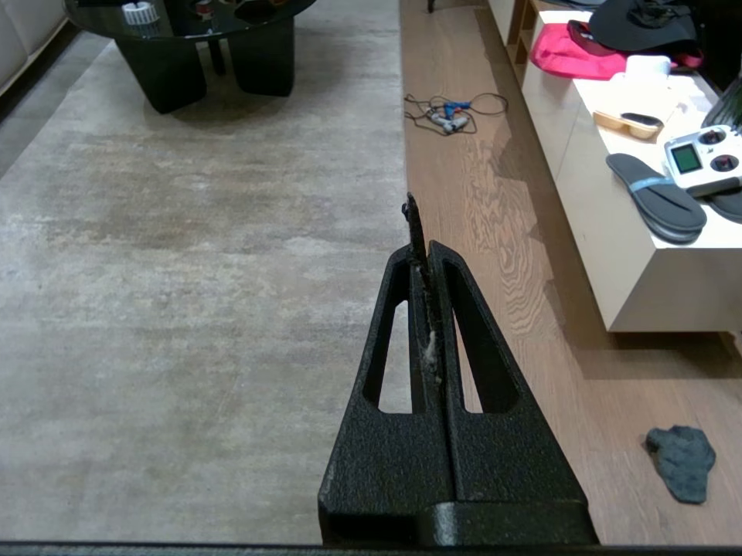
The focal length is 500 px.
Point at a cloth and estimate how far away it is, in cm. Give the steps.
Pixel: (681, 460)
Opposite edges: (658, 475), (713, 448)
Size in pixels = sqrt((713 - 658)^2 + (475 - 448)^2) = 61 px
Physical size: about 13.5 cm
Depth = focal length * physical size / size in pixels = 500 * 13.5 / 61 = 110.7 cm
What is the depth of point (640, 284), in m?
1.07
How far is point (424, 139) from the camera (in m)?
1.90
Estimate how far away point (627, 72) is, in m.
1.32
